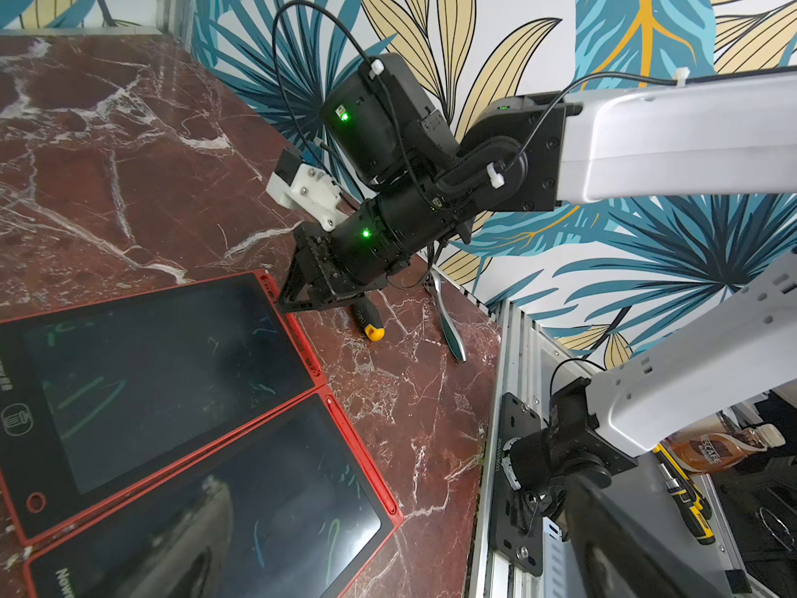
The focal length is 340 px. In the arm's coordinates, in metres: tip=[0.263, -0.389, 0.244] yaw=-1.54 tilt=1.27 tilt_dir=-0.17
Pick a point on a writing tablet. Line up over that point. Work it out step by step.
Writing tablet: pixel (108, 388)
Spot straight below the gripper: (224, 574)
Offset right in the picture ~ -0.117 m
Offset up in the picture ~ 0.100 m
Picture right, in the arm's axes = (cos(yaw), sin(yaw)) = (cos(-1.54), sin(-1.54)) = (0.031, -1.000)
Picture up, in the arm's axes = (-sin(yaw), cos(yaw)) = (1.000, 0.031)
Move = offset right * picture right + offset up * picture up = -0.117 * (0.031, -1.000) + 0.100 * (1.000, 0.031) = (0.096, 0.120) m
Target = tip + move = (0.263, -0.389) + (0.096, 0.120) = (0.359, -0.269) m
Length of the move = sqrt(0.096**2 + 0.120**2) = 0.154 m
Lined up before moving (within 0.02 m)? 0.154 >= 0.02, so no
